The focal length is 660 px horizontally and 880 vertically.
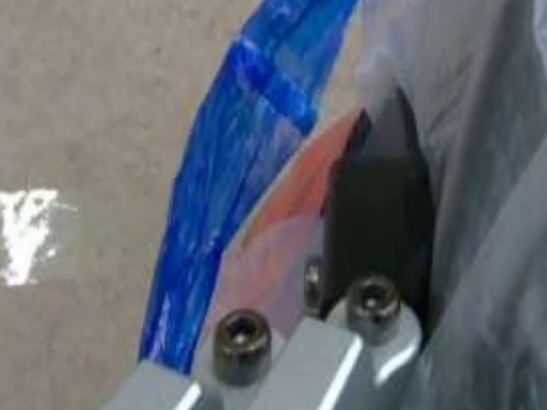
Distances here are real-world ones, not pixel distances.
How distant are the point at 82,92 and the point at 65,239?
0.069 meters

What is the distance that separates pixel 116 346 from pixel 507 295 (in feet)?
1.106

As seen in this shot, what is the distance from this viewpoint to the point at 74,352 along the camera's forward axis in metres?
0.401

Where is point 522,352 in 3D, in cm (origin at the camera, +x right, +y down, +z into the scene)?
(3.6, 1.6, 9.3)

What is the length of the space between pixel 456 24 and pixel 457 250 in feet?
0.109

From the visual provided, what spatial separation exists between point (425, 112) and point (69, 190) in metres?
0.327

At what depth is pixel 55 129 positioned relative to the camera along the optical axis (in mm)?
419

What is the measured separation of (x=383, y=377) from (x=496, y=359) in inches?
0.67

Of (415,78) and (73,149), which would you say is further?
(73,149)

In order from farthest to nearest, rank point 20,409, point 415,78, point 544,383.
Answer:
point 20,409 > point 415,78 > point 544,383

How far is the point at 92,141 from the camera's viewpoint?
42.1 cm

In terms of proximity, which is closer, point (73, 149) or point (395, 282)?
point (395, 282)

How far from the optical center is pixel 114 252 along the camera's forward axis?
41.2 cm

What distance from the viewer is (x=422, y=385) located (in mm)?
100

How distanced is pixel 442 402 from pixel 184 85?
0.355m

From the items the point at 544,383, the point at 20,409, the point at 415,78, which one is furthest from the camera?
the point at 20,409

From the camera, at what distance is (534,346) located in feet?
0.303

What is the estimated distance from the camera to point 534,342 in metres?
0.092

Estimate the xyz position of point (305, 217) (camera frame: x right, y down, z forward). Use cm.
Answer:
(0.8, 0.2, 15.2)

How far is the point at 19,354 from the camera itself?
0.397 meters

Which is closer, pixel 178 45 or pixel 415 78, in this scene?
pixel 415 78

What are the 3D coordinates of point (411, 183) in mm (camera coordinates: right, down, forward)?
(24, -3, 113)

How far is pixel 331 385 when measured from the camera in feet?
0.277
